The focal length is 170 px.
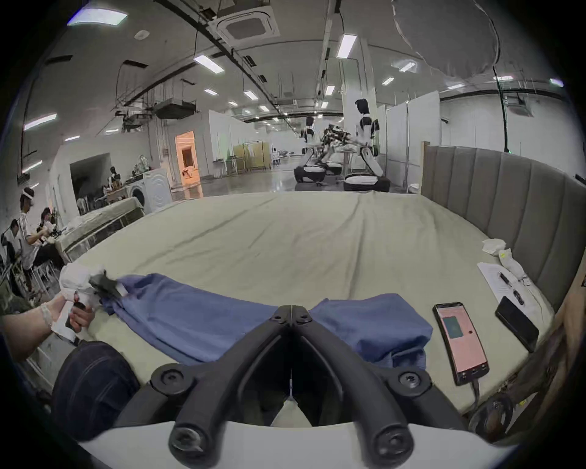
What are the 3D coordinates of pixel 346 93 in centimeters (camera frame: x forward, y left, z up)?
(434.6, -179.8, 469.9)

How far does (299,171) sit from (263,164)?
169.69 inches

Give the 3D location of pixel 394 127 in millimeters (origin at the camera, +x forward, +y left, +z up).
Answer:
(2852, -2184, 2322)

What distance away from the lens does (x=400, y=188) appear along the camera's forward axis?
9.527 feet

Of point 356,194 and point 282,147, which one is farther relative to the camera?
point 282,147

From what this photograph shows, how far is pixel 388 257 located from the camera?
403 millimetres

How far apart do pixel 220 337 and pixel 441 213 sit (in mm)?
967

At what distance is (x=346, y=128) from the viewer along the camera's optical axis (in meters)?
4.964

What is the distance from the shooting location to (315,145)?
3.464 meters

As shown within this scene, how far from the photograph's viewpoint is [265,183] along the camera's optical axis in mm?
4562

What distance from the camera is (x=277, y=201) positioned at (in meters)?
0.916

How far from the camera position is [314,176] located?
3711mm

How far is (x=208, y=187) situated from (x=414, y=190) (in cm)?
538.0

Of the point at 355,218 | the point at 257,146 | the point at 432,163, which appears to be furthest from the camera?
the point at 257,146

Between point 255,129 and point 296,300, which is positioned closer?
point 296,300

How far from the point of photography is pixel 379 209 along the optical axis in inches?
28.38

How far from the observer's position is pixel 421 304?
254 mm

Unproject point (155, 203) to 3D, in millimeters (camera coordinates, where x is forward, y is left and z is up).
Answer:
(2221, 2253, 516)

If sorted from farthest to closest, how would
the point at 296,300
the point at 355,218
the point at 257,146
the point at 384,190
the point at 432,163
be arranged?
1. the point at 257,146
2. the point at 384,190
3. the point at 432,163
4. the point at 355,218
5. the point at 296,300

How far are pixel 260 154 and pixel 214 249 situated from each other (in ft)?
25.431

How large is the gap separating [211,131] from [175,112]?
1.848 metres

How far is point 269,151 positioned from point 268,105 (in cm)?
251.9

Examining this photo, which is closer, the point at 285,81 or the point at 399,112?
the point at 399,112
